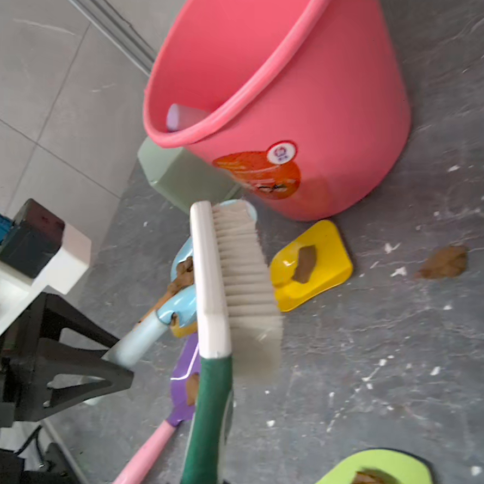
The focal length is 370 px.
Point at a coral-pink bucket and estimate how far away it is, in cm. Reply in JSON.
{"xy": [275, 54], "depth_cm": 22.2}
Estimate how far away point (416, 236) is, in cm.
30.7
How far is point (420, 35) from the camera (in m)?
0.372
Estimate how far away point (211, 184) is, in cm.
47.9
